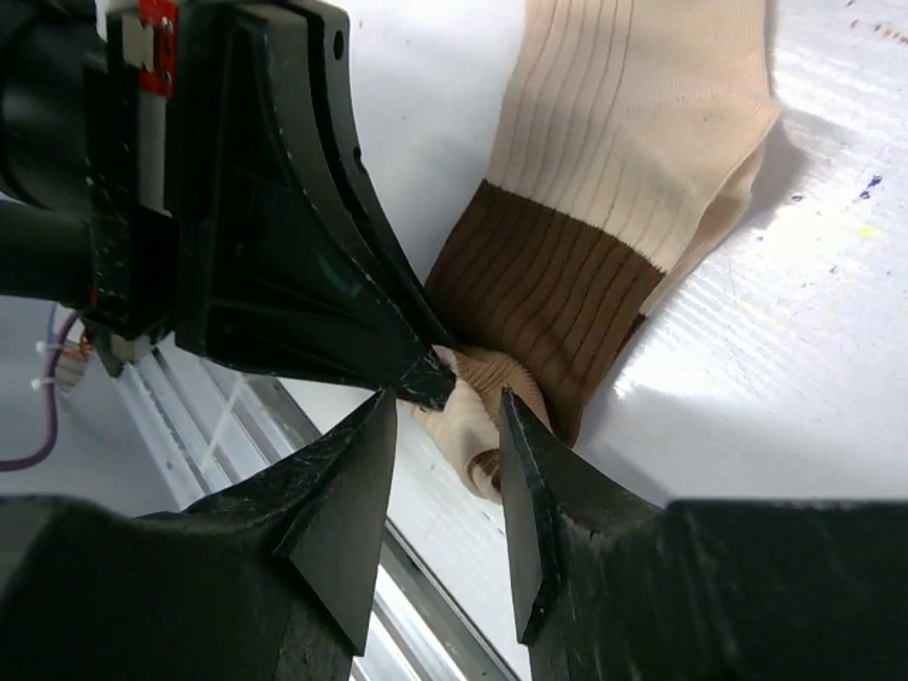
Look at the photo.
Prompt: How far are the tips of the gripper jaws from the brown ribbed cuff @ <534, 284>? Answer in a sentence.
Response: Right now, the brown ribbed cuff @ <534, 284> is 60 millimeters from the gripper tips.

